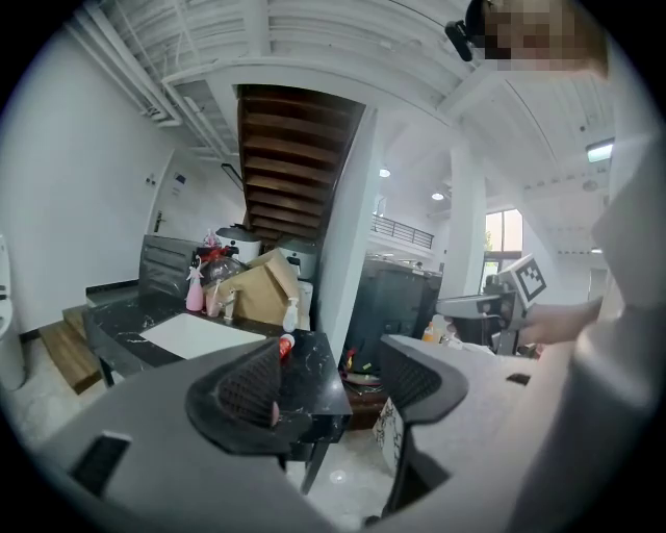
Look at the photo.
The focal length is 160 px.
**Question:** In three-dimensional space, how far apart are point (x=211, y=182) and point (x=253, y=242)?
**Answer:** roughly 8.0 feet

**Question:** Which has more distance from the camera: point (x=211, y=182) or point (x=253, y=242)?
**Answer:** point (x=211, y=182)

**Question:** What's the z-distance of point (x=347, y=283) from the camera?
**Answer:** roughly 3.4 feet

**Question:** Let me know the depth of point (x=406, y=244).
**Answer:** roughly 12.9 feet

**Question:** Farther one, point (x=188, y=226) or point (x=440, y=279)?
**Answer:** point (x=188, y=226)

